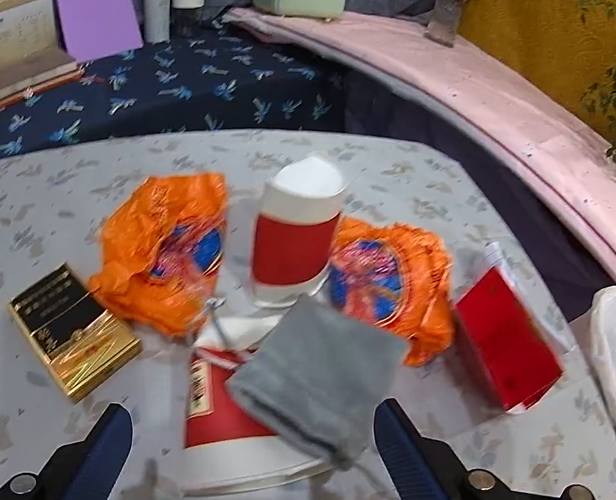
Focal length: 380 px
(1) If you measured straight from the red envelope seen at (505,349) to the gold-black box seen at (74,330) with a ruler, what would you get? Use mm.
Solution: 279 mm
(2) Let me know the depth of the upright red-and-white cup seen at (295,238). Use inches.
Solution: 8.4 in
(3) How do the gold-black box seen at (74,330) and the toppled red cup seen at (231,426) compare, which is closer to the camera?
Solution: the toppled red cup
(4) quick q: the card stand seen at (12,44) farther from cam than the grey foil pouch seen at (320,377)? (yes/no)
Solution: yes
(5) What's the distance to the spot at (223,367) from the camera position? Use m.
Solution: 0.166 m
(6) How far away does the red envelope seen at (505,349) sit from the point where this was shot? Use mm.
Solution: 228 mm
